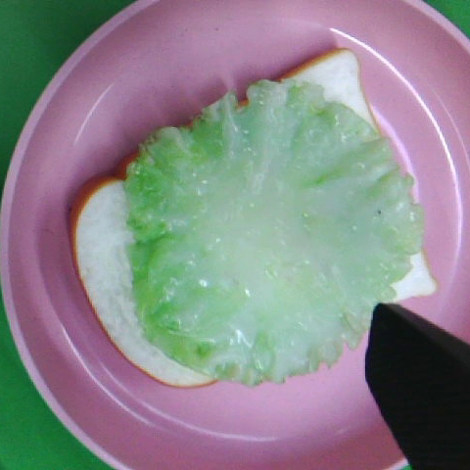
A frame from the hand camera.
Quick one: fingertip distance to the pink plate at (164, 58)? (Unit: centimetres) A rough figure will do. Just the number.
11
